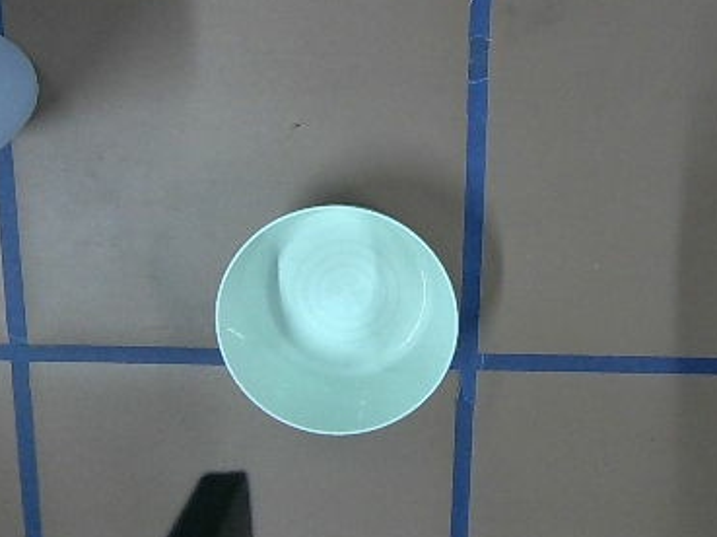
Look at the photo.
<question>Before I do anything, I need to know how wide the mint green bowl at (335, 318) is.
A. 0.076 meters
B. 0.120 meters
C. 0.188 meters</question>
<answer>B.</answer>
<question>Estimate the distance from the camera to the mint green bowl at (335, 318).
A. 0.773 meters
B. 0.485 meters
C. 0.304 meters</question>
<answer>B.</answer>
